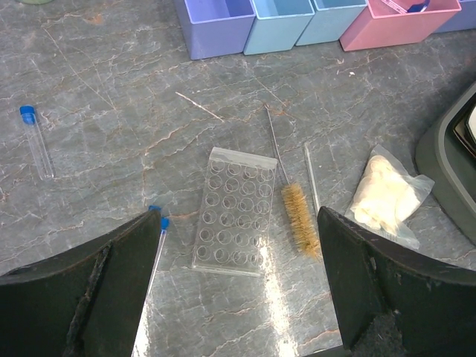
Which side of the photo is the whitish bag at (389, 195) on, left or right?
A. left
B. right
B
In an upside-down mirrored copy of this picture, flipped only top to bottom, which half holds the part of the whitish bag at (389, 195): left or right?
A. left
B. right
B
